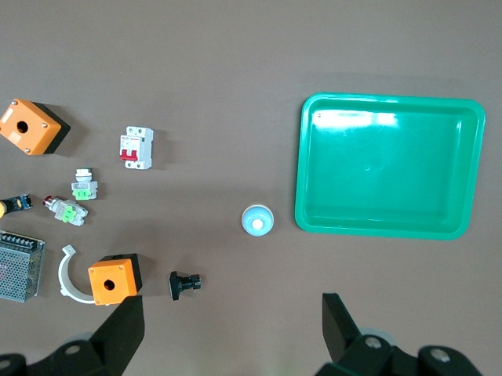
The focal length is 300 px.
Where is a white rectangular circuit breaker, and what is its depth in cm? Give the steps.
Location: (136, 141)
Edge pixels: (135, 168), (137, 127)
Span in pixels = √((137 − 135)² + (168 − 127)²) = 41 px
Physical span ≈ 7.7 cm
Distance from the camera = focal length × physical span ÷ span in pixels = 300 × 7.7 ÷ 41 = 56.3 cm
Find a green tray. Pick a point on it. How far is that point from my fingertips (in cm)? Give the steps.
Where the fingertips would meet: pixel (232, 299), depth ≈ 16.4 cm
Green tray: pixel (387, 164), depth ≈ 59.3 cm
Ahead = object depth − fingertip depth = 59.3 − 16.4 = 42.9 cm
Right of the fingertips ≈ 27.5 cm
Down from the fingertips ≈ -10.9 cm
Straight-line distance = √(ahead² + right² + down²) = √(42.9² + 27.5² + (-10.9)²) = 52.1 cm
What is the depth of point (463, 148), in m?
0.57
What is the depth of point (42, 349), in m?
0.68
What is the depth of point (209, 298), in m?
0.65
